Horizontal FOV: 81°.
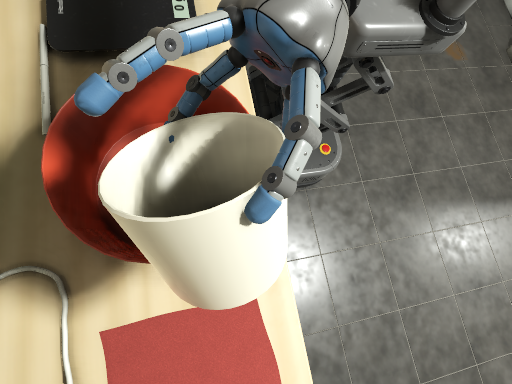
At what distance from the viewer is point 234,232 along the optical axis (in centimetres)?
16.3

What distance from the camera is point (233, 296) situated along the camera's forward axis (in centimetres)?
20.4

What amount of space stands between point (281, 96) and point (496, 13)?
2.013 metres

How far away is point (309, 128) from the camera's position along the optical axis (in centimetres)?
14.8

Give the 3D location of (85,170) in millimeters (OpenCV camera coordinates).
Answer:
(-217, -27, 382)

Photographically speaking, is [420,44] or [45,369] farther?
[420,44]

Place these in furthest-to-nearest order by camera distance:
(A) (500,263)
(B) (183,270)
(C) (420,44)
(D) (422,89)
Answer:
(D) (422,89), (A) (500,263), (C) (420,44), (B) (183,270)

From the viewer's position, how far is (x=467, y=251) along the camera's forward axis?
1494 millimetres

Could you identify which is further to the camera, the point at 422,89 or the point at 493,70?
the point at 493,70

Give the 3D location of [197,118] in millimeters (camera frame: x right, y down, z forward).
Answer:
(-46, -58, 237)

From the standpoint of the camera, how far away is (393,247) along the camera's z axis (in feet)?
4.663

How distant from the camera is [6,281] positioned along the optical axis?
36.2 cm

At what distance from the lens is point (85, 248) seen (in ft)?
1.272

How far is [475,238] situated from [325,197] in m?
0.818

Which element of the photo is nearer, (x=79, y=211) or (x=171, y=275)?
(x=171, y=275)

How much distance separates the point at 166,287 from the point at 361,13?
52.8cm

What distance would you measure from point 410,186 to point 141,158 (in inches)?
61.75

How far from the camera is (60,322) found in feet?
1.185

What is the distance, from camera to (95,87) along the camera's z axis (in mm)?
140

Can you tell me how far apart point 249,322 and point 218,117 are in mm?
287

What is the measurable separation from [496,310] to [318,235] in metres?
0.947

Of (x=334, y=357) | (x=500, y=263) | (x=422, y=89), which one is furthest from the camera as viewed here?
(x=422, y=89)

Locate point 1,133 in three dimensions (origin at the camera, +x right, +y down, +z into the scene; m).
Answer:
(-0.342, -0.079, 0.404)
